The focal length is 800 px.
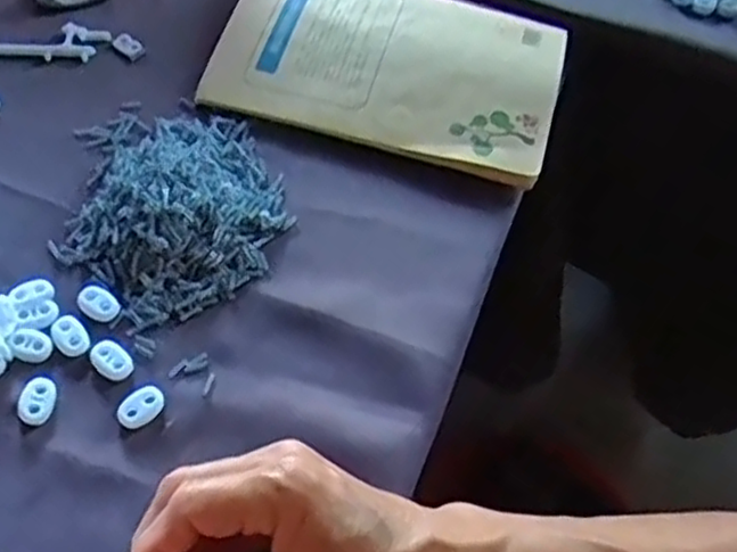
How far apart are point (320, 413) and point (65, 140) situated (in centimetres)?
22.6

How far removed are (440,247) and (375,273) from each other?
41 millimetres

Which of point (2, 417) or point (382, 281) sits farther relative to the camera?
point (382, 281)

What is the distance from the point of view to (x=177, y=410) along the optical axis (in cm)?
37.4

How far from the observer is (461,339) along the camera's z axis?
413mm

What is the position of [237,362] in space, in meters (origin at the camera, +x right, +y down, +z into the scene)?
(-0.065, 0.043, 0.394)

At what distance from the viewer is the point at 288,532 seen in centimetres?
28.6

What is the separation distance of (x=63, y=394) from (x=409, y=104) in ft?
0.85

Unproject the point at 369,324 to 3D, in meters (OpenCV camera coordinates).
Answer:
(0.000, 0.025, 0.415)

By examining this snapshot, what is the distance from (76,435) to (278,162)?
0.629ft

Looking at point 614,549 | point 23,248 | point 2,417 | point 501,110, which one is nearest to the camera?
point 614,549

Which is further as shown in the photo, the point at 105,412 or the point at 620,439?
the point at 620,439

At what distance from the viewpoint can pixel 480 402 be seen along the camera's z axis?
916 mm

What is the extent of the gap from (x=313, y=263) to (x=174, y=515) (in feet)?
0.59

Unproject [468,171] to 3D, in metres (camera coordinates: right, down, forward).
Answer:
(0.058, -0.061, 0.472)

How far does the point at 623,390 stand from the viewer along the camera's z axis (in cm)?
90.6

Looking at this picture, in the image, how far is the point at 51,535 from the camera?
1.113 ft

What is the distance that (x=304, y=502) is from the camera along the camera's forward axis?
0.28m

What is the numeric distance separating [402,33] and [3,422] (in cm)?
32.5

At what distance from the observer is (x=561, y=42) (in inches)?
21.13

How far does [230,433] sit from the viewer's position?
374 mm

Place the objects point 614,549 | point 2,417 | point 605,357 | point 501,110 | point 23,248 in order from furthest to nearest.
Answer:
point 605,357, point 501,110, point 23,248, point 2,417, point 614,549

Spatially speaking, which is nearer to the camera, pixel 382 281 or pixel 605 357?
pixel 382 281
